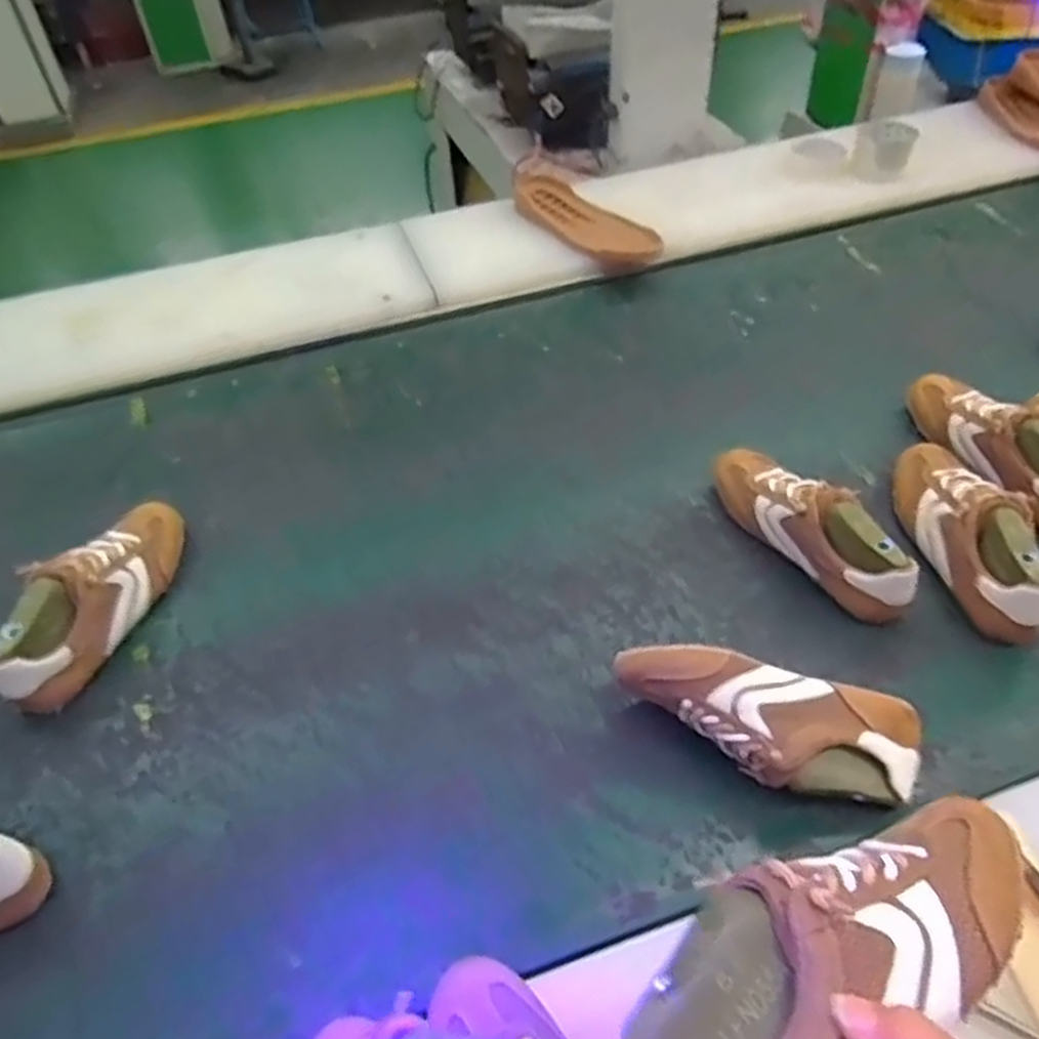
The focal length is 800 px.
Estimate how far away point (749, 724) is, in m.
0.622
